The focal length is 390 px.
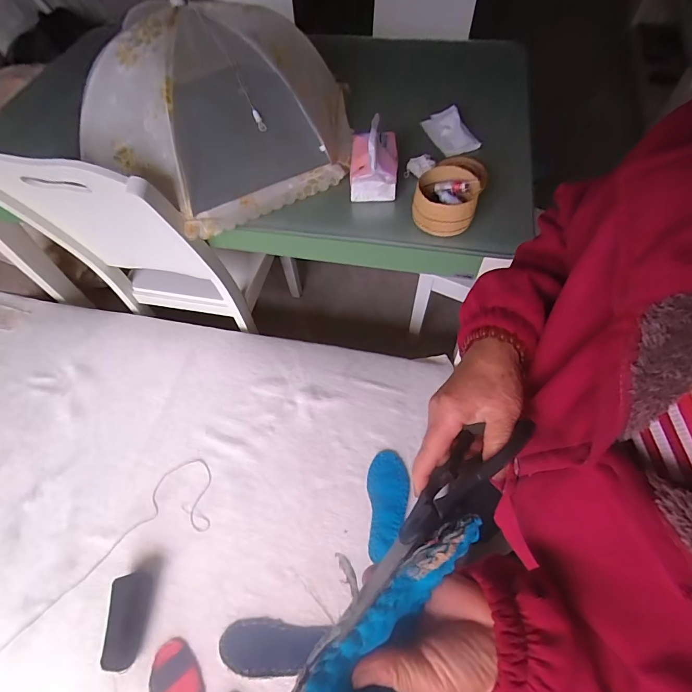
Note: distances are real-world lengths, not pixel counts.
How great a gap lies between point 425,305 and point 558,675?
103.6 cm

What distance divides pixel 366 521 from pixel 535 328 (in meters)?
0.62

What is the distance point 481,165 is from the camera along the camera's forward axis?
0.82m

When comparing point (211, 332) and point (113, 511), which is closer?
point (113, 511)

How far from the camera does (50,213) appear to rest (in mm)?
826

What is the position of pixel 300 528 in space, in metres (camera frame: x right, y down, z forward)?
(-0.093, 0.376, 0.800)

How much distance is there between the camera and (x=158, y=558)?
78.8 centimetres

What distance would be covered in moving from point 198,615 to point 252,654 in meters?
0.12

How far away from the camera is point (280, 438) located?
896 millimetres

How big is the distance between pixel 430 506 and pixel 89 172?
73.1 centimetres

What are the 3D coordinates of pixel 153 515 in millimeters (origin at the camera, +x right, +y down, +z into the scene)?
(-411, 361, 831)

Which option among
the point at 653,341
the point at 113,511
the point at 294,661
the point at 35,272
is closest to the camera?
the point at 653,341

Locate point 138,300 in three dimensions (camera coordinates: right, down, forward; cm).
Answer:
(-62.7, -13.6, 117.8)

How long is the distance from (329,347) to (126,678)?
2.509 feet

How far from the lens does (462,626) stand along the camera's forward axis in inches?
10.32

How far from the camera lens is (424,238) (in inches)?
28.61

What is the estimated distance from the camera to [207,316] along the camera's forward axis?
114.6 cm

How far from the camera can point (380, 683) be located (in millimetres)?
240

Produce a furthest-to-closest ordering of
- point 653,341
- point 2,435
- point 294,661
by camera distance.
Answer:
point 2,435, point 294,661, point 653,341

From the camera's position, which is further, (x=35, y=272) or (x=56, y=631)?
(x=35, y=272)

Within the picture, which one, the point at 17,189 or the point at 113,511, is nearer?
the point at 17,189

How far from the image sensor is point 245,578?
2.464ft

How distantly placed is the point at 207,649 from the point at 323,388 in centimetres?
54.8
